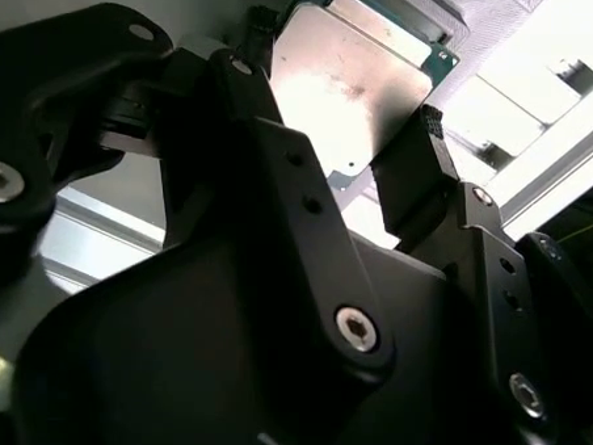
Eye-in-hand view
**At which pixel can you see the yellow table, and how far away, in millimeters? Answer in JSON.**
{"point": null, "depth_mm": null}

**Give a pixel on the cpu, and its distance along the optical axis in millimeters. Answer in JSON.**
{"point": [361, 83], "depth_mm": 143}

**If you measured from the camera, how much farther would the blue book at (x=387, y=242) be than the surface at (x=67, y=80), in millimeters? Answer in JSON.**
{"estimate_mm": null}

